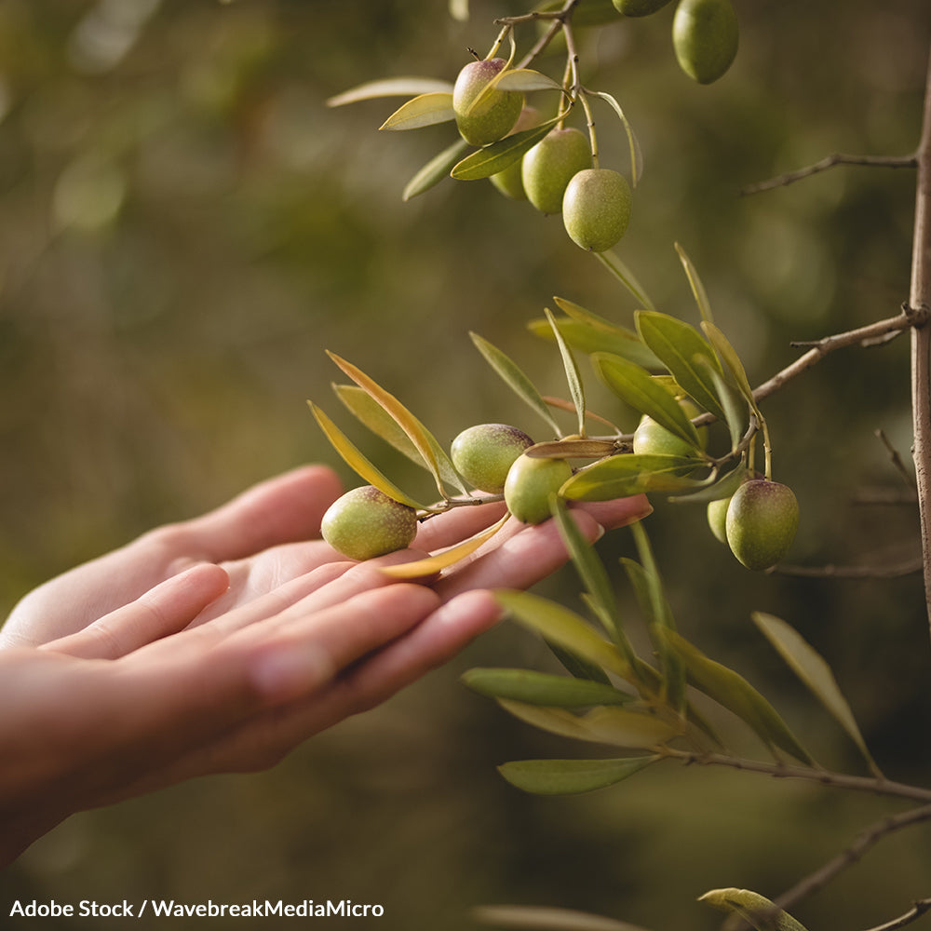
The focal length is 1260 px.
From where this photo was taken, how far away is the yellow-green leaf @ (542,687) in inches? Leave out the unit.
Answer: 11.3
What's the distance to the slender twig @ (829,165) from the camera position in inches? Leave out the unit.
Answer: 13.7
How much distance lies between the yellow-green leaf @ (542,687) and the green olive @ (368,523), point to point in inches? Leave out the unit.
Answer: 3.3
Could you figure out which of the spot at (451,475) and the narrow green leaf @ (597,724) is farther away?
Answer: spot at (451,475)
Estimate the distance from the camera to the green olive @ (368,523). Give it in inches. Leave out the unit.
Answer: 13.8
